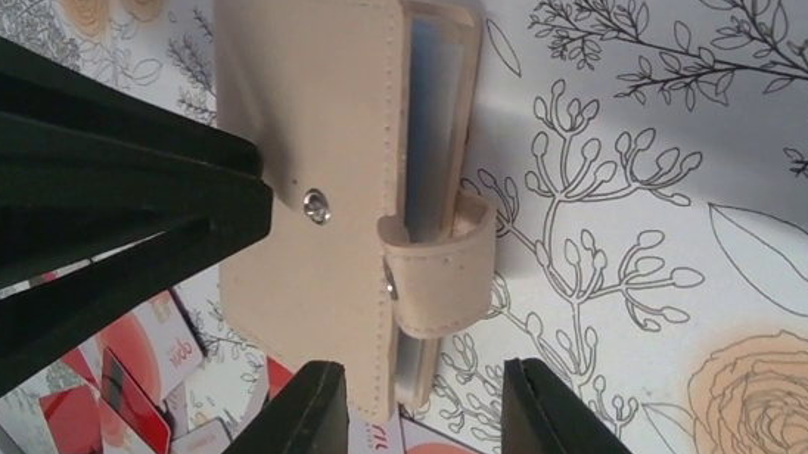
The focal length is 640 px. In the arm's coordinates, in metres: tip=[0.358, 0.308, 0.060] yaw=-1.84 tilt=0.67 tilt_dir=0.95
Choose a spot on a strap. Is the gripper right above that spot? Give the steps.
Strap: pixel (441, 271)
Where the gripper would land: (581, 281)
Offset right in the picture ≈ -0.022 m
Offset up in the picture ≈ 0.003 m
Picture right, in the arm's axes = (cos(yaw), sin(yaw)) = (cos(-1.84), sin(-1.84)) = (-0.266, -0.964)
Picture up, in the arm's axes = (-sin(yaw), cos(yaw)) = (0.964, -0.266)
Move = offset right * picture right + offset up * picture up = -0.022 * (-0.266, -0.964) + 0.003 * (0.964, -0.266) = (0.009, 0.020) m
Goal = tip + move = (0.358, 0.308) + (0.009, 0.020) = (0.367, 0.328) m
Length of the move = sqrt(0.009^2 + 0.020^2) = 0.022 m
Lined up (within 0.02 m)? 0.022 >= 0.02, so no
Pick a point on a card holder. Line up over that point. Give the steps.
Card holder: pixel (345, 62)
Where the gripper would land: (581, 281)
Offset right in the picture ≈ -0.045 m
Offset up in the picture ≈ 0.046 m
Picture right, in the arm's axes = (cos(yaw), sin(yaw)) = (cos(-1.84), sin(-1.84)) = (-0.266, -0.964)
Picture up, in the arm's axes = (-sin(yaw), cos(yaw)) = (0.964, -0.266)
Move = offset right * picture right + offset up * picture up = -0.045 * (-0.266, -0.964) + 0.046 * (0.964, -0.266) = (0.056, 0.031) m
Goal = tip + move = (0.358, 0.308) + (0.056, 0.031) = (0.414, 0.339) m
Length of the move = sqrt(0.056^2 + 0.031^2) = 0.064 m
Lined up already (within 0.02 m)? 0.064 >= 0.02, so no
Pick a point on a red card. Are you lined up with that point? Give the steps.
Red card: pixel (124, 397)
Where the gripper would land: (581, 281)
Offset right in the picture ≈ -0.215 m
Offset up in the picture ≈ -0.108 m
Picture right, in the arm's axes = (cos(yaw), sin(yaw)) = (cos(-1.84), sin(-1.84)) = (-0.266, -0.964)
Picture up, in the arm's axes = (-sin(yaw), cos(yaw)) = (0.964, -0.266)
Move = offset right * picture right + offset up * picture up = -0.215 * (-0.266, -0.964) + (-0.108) * (0.964, -0.266) = (-0.047, 0.236) m
Goal = tip + move = (0.358, 0.308) + (-0.047, 0.236) = (0.311, 0.544) m
Length of the move = sqrt((-0.047)^2 + 0.236^2) = 0.241 m
Lined up (within 0.02 m)? 0.241 >= 0.02, so no
